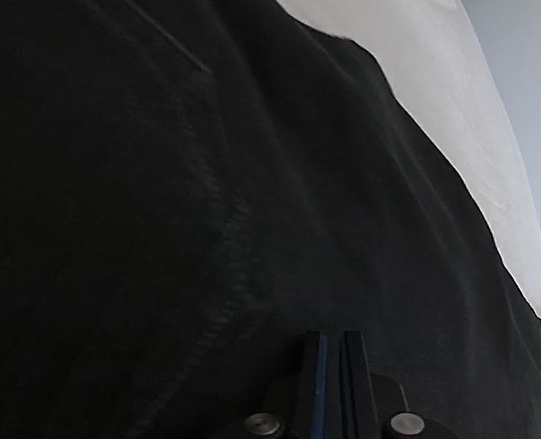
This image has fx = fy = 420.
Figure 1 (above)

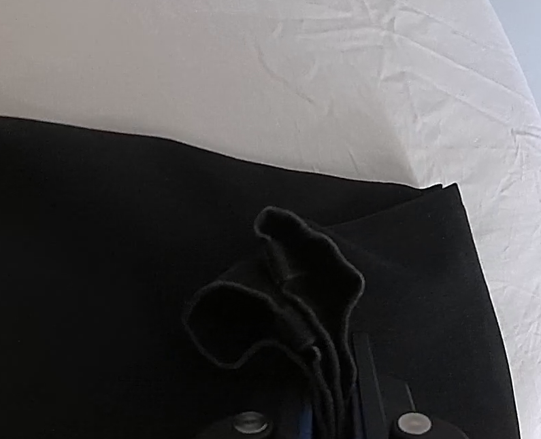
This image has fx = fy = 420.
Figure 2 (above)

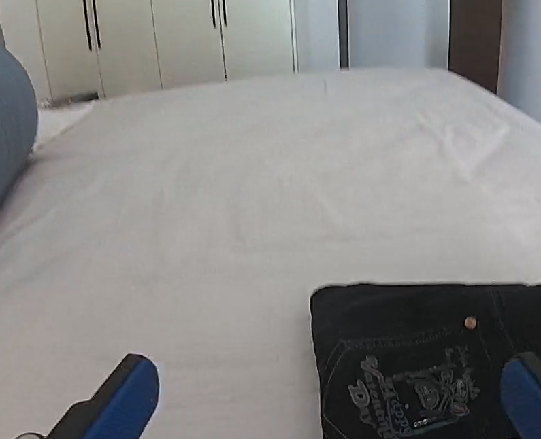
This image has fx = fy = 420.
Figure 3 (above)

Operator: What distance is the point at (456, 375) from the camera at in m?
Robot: 0.286 m.
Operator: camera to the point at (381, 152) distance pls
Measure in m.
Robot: 0.775 m.
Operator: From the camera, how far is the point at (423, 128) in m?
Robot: 0.867 m.
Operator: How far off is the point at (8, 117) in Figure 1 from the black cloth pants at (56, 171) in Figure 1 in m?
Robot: 0.019 m.
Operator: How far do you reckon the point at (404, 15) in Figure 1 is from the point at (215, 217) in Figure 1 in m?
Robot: 0.371 m.
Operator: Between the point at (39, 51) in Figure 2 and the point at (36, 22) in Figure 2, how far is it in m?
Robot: 0.016 m.
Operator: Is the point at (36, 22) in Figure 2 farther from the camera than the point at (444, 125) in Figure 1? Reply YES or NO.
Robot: NO.
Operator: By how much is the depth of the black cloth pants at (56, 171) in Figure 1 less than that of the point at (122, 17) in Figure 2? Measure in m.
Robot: 0.074 m.
